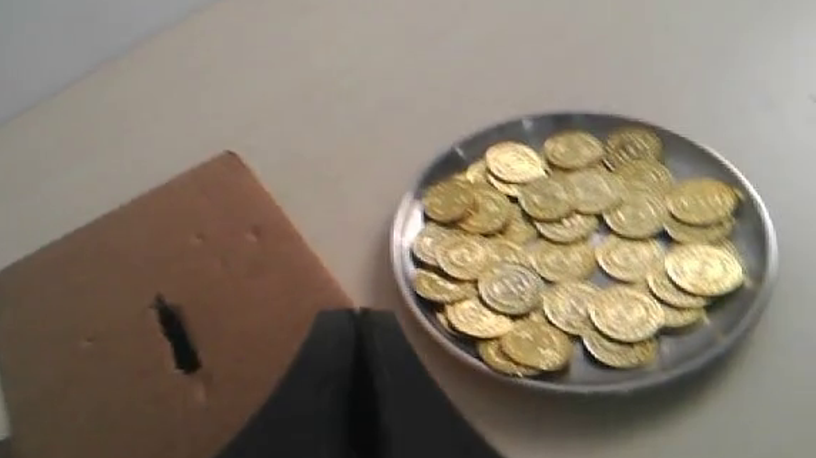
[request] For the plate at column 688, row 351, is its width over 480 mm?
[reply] no
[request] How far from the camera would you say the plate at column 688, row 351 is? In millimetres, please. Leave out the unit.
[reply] 341
